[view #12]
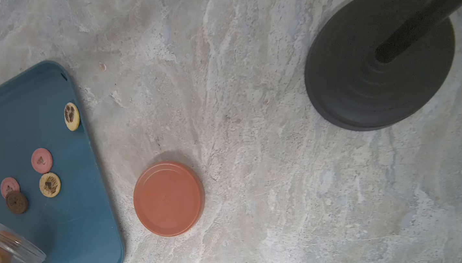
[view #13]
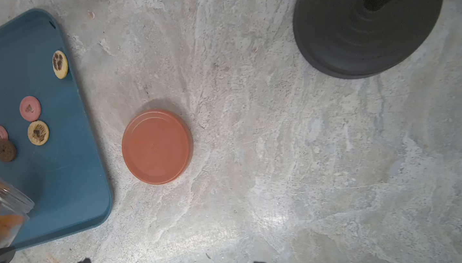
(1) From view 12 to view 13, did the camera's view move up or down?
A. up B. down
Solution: B
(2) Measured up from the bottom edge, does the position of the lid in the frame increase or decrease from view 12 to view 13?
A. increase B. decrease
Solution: A
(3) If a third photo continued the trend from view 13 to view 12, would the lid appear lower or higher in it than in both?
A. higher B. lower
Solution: B
